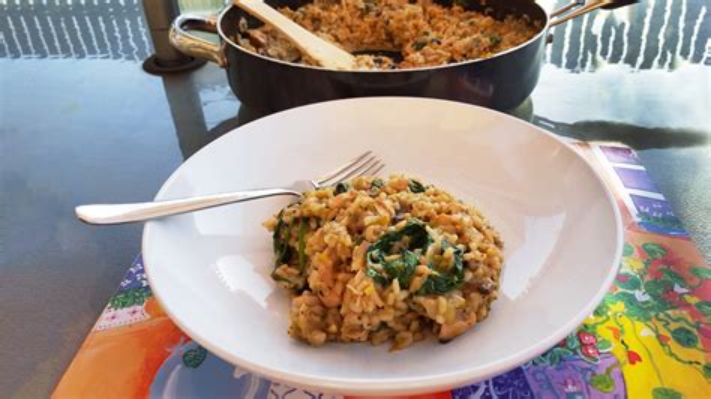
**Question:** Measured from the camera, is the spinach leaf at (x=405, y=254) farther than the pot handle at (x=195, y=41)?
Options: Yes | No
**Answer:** No

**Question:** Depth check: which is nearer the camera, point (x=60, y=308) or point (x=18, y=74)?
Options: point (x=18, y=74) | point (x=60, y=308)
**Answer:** point (x=60, y=308)

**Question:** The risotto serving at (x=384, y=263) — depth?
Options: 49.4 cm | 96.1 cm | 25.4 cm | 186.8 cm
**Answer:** 49.4 cm

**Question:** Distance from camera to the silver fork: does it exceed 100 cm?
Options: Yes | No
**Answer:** No

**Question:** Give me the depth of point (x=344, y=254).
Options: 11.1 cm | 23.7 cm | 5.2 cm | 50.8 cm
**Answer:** 50.8 cm

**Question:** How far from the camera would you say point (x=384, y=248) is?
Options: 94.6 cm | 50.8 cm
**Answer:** 50.8 cm

